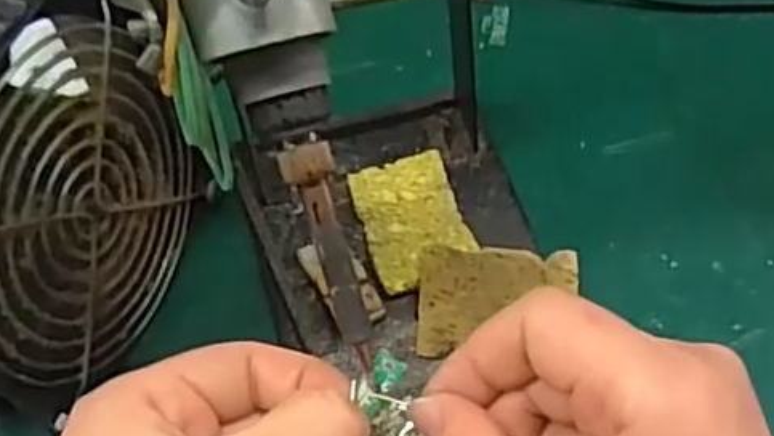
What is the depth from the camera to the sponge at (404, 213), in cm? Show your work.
Edge pixels: (364, 168), (415, 289)
Actual size across the view ≈ 4.9 cm
Apparent size = √((415 − 364)² + (289 − 168)²) = 131 px
Focal length ≈ 890 px
Distance = focal length × actual size / apparent size = 890 × 4.9 / 131 = 33.3 cm
